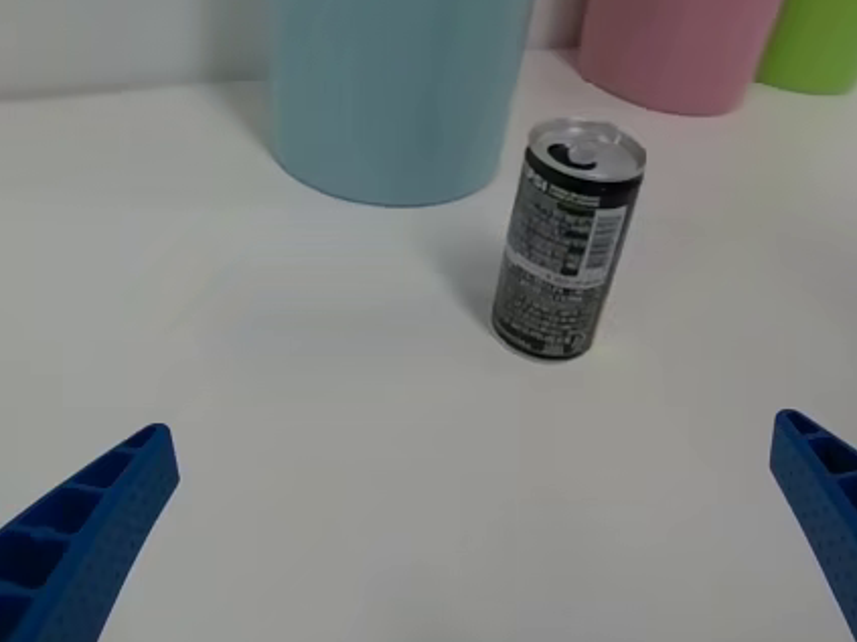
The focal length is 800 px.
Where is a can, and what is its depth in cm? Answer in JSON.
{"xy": [574, 205], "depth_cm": 33.1}
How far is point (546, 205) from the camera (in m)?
0.336
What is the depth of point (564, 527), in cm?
29.9
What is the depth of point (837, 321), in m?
0.434
